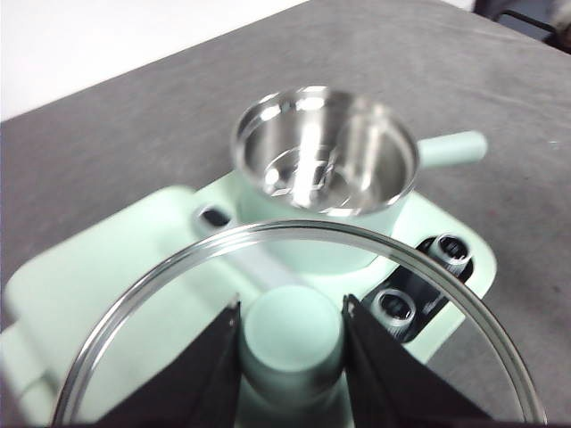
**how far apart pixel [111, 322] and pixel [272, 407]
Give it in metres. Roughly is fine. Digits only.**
0.08

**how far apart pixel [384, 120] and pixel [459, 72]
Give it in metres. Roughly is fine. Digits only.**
0.40

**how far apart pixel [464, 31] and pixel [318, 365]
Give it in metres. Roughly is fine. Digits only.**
0.84

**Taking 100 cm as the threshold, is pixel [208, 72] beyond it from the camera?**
No.

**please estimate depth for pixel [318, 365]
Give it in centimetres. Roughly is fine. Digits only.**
10

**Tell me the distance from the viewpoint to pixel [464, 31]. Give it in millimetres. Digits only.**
775

